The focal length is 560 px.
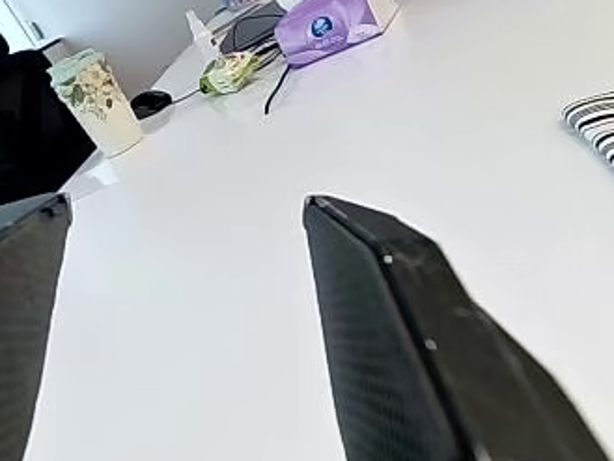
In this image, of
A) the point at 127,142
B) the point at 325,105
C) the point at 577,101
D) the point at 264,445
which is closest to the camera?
the point at 264,445

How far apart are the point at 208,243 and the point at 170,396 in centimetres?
15.8

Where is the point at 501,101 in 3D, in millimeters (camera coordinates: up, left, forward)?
(87, -127, 403)

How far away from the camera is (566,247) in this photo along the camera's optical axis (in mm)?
268

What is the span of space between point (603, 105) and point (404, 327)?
32.4 centimetres

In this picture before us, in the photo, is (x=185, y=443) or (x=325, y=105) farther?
(x=325, y=105)

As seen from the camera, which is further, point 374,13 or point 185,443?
point 374,13

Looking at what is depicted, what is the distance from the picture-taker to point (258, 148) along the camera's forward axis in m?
0.561

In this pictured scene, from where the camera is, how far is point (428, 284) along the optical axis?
71 mm

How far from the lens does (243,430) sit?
0.857ft

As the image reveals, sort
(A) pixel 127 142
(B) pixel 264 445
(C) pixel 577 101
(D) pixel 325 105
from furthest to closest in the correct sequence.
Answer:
1. (A) pixel 127 142
2. (D) pixel 325 105
3. (C) pixel 577 101
4. (B) pixel 264 445

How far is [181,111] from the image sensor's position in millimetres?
886

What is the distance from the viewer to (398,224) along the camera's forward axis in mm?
81

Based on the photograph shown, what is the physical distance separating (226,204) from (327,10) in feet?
1.028

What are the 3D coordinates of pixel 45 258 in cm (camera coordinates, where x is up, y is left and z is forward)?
(-0.5, 4.0, 8.3)

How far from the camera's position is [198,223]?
479mm

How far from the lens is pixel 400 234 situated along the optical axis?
79 mm

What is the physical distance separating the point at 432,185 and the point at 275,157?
0.639ft

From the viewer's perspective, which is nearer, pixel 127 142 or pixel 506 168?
pixel 506 168

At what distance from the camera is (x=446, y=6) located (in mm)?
649

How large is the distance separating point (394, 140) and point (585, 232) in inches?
7.27

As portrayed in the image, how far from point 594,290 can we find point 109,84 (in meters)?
0.690

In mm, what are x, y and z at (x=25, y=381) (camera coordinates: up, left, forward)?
(-21, 38, 73)
